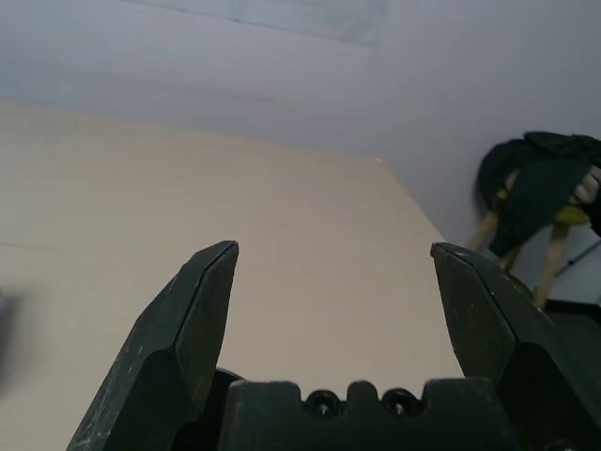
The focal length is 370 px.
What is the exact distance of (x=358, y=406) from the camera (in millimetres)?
60

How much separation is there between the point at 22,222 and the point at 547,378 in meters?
0.56

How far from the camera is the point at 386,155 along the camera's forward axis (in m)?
1.52

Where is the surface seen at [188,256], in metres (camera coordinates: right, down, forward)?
(-0.141, 0.043, 0.466)

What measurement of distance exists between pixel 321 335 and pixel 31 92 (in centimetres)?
144.8

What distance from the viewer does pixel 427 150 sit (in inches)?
59.98

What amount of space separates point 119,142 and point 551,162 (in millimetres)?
1328

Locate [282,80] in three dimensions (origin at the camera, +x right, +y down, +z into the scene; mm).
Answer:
(-63, -520, 1346)

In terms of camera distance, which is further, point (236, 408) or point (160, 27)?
point (160, 27)

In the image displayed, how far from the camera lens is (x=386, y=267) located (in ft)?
1.75

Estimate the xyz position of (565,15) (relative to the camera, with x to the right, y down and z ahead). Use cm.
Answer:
(95.1, -74.1, 131.8)

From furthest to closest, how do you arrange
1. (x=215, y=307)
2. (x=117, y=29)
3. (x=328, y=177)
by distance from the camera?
1. (x=117, y=29)
2. (x=328, y=177)
3. (x=215, y=307)

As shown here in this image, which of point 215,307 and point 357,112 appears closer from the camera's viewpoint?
point 215,307

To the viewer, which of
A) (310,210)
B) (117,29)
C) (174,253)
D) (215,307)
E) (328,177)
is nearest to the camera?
(215,307)

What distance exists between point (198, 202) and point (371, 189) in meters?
0.39

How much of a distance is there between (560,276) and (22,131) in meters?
2.30

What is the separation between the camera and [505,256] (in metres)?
1.41

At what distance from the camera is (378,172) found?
0.94 metres

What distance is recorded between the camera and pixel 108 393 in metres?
0.07

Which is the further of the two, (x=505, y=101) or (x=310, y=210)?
(x=505, y=101)

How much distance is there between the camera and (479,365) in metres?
0.09

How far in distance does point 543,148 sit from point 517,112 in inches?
10.36

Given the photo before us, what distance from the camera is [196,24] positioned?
123.7cm
